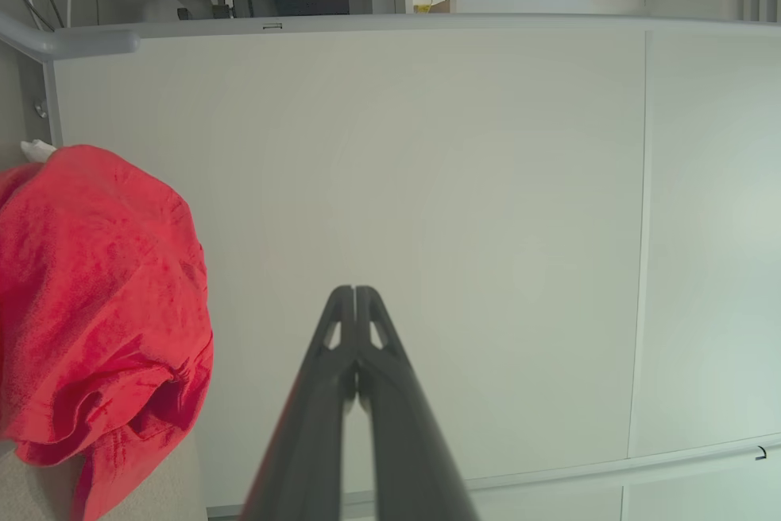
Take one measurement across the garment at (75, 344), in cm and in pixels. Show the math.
Real size ≈ 20.4 cm
Endpoints: (14, 167), (128, 495)
Size in the image = sqrt((128 - 14)^2 + (495 - 167)^2) = 347 px
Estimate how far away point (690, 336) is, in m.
0.818
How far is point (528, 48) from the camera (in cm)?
70.1
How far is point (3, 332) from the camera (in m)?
0.175
